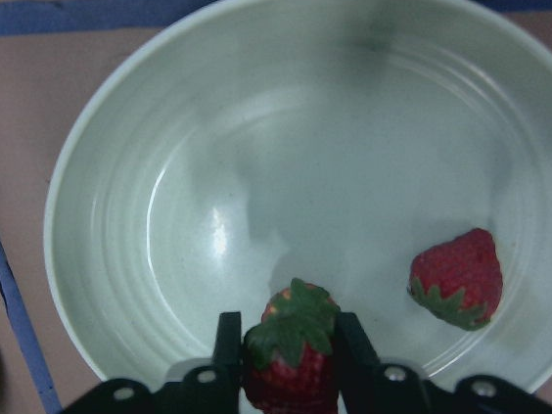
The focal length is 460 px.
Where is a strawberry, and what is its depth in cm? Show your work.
Pixel: (456, 278)
Edges: (441, 244), (478, 328)
Span in pixels = sqrt((478 - 441)^2 + (328 - 244)^2) = 92 px
Actual span: about 3.1 cm
Depth = focal length * actual span / span in pixels = 460 * 3.1 / 92 = 15.5 cm
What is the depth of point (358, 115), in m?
0.152
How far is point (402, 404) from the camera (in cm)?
9.8
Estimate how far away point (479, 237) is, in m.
0.165
